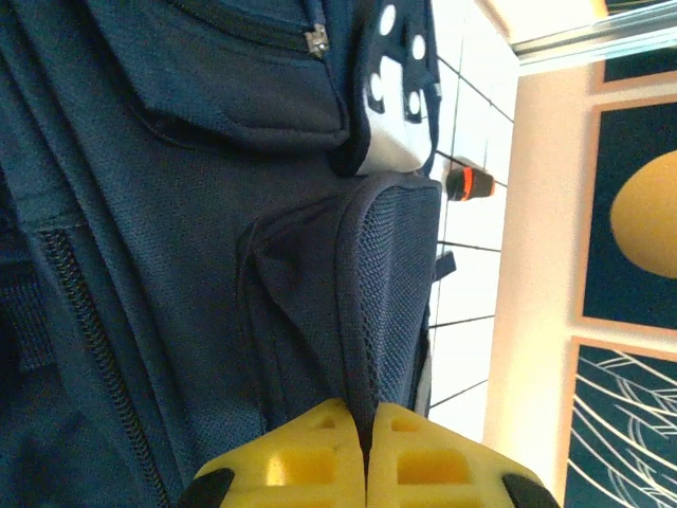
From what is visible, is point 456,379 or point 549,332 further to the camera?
point 549,332

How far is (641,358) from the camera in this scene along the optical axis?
0.58 m

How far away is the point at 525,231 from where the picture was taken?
663 millimetres

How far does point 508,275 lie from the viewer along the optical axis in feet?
2.22

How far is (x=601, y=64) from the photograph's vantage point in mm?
610

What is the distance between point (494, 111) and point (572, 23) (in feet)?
0.57

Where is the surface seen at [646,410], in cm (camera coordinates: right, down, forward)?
(42.8, 21.2, 57.1)

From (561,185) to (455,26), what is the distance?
0.30 metres

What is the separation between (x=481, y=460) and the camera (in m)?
0.06

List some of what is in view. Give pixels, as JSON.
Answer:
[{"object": "mesh side pocket", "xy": [386, 286]}, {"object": "zipped pocket", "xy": [243, 95]}]

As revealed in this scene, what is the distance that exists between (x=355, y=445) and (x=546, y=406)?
688 millimetres

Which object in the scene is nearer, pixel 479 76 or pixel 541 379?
pixel 479 76

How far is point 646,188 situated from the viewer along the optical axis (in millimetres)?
577

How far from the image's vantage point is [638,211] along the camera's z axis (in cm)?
58.2

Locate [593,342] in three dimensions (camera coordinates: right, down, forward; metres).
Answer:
(0.378, 0.126, 0.609)

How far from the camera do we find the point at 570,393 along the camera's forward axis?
2.049ft

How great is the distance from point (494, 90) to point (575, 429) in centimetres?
51.6

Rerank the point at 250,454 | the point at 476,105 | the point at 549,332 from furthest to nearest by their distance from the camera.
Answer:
1. the point at 549,332
2. the point at 476,105
3. the point at 250,454
